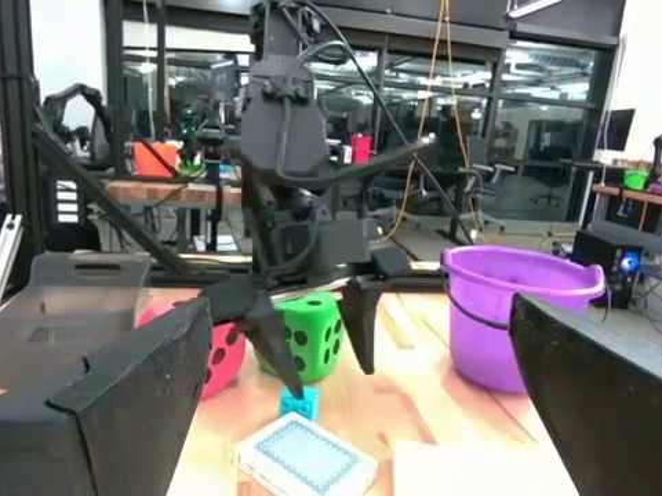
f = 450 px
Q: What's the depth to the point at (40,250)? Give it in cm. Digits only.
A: 66
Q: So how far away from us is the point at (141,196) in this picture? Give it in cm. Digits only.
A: 159
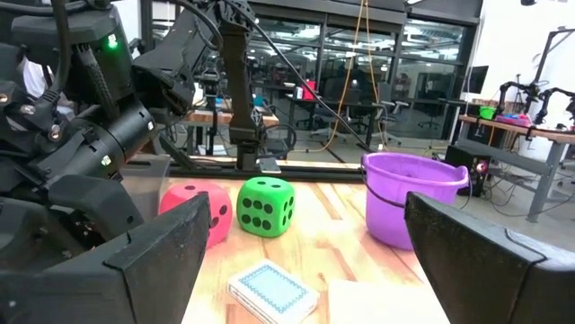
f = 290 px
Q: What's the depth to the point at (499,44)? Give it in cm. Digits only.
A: 401
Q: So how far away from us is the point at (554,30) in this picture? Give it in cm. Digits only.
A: 358
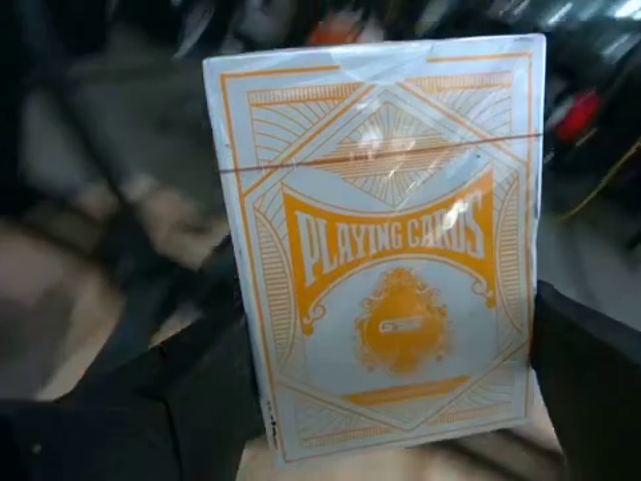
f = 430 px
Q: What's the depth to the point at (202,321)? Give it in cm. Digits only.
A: 9
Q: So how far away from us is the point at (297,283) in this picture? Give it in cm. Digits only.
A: 9
